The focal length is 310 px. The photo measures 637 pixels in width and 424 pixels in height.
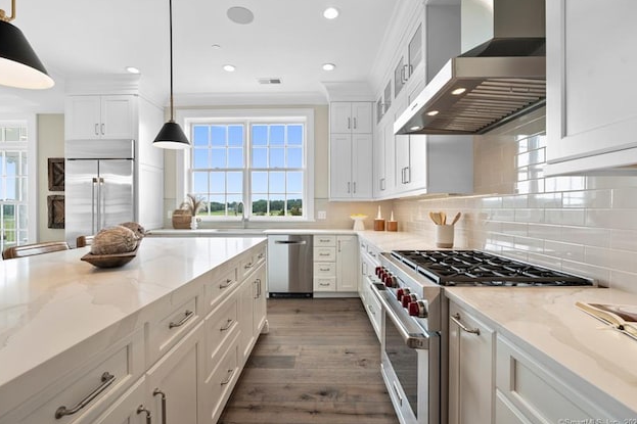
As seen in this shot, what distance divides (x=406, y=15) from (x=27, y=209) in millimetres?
5965

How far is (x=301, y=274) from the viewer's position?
404cm

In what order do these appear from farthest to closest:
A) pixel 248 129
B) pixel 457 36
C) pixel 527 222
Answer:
pixel 248 129, pixel 457 36, pixel 527 222

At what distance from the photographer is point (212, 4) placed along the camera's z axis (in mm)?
2535

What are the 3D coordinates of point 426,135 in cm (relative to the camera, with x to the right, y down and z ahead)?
(76, -54, 221)

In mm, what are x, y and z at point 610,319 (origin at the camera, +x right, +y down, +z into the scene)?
(762, 279, 822)

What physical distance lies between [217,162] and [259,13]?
2531 millimetres

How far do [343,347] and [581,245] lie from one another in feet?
6.12

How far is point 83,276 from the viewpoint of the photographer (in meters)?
1.27

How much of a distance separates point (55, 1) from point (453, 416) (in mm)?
3834

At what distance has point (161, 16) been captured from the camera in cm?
272

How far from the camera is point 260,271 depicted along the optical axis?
270 centimetres

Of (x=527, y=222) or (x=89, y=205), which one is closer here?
(x=527, y=222)

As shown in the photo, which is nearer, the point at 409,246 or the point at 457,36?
the point at 457,36

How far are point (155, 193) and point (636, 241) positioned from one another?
15.8 feet

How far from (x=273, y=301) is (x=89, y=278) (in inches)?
111

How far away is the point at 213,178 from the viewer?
15.7ft

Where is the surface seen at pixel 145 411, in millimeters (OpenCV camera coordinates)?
(-499, 575, 911)

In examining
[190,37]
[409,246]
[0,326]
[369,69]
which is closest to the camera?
[0,326]

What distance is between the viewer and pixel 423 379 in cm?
128

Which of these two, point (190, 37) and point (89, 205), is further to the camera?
point (89, 205)

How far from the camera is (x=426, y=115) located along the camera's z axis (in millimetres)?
1771

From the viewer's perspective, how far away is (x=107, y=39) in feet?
10.2
